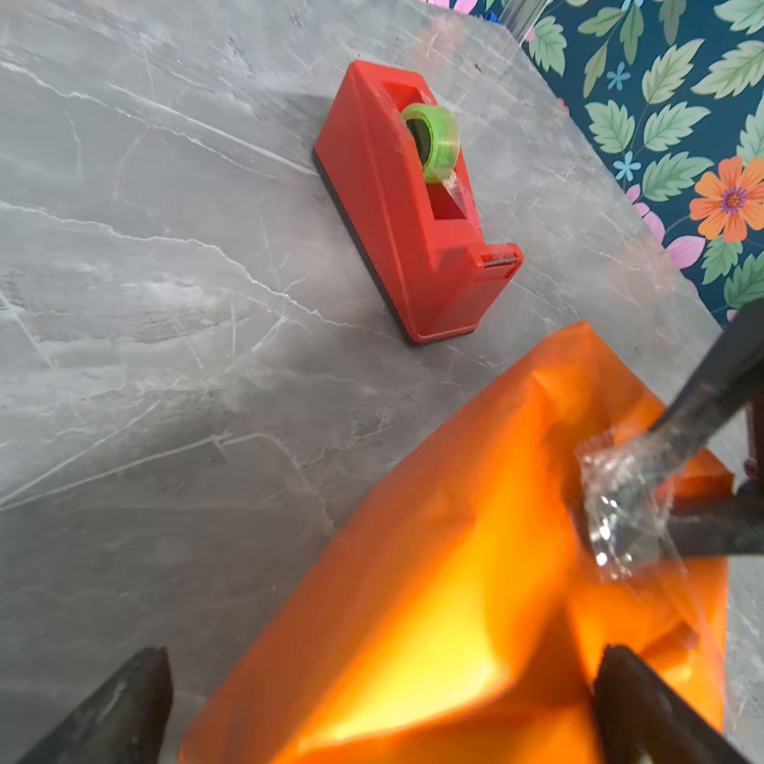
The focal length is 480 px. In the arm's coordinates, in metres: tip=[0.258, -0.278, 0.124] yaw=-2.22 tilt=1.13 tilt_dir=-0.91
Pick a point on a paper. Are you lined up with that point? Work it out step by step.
Paper: at (433, 600)
Going straight down, the gripper lands at: (393, 669)
Offset right in the picture ≈ -0.001 m
Offset up in the picture ≈ 0.008 m
Picture right, in the arm's axes = (cos(yaw), sin(yaw)) = (cos(-2.22), sin(-2.22)) = (-0.605, -0.797)
Picture up, in the arm's axes = (-sin(yaw), cos(yaw)) = (0.797, -0.605)
Move = offset right * picture right + offset up * picture up = -0.001 * (-0.605, -0.797) + 0.008 * (0.797, -0.605) = (0.007, -0.004) m
Goal = tip + move = (0.258, -0.278) + (0.007, -0.004) = (0.265, -0.282) m
Distance to move = sqrt(0.007^2 + (-0.004)^2) = 0.008 m
Lined up (within 0.02 m)? 0.008 < 0.02, so yes
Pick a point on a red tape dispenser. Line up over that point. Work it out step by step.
Red tape dispenser: at (418, 203)
Going straight down, the gripper lands at: (393, 669)
Offset right in the picture ≈ 0.043 m
Offset up in the picture ≈ 0.226 m
Picture right, in the arm's axes = (cos(yaw), sin(yaw)) = (cos(-2.22), sin(-2.22)) = (-0.605, -0.797)
Picture up, in the arm's axes = (-sin(yaw), cos(yaw)) = (0.797, -0.605)
Move = offset right * picture right + offset up * picture up = 0.043 * (-0.605, -0.797) + 0.226 * (0.797, -0.605) = (0.154, -0.171) m
Goal = tip + move = (0.258, -0.278) + (0.154, -0.171) = (0.412, -0.449) m
Distance to move = sqrt(0.154^2 + (-0.171)^2) = 0.230 m
Lined up already (within 0.02 m)? 0.230 >= 0.02, so no
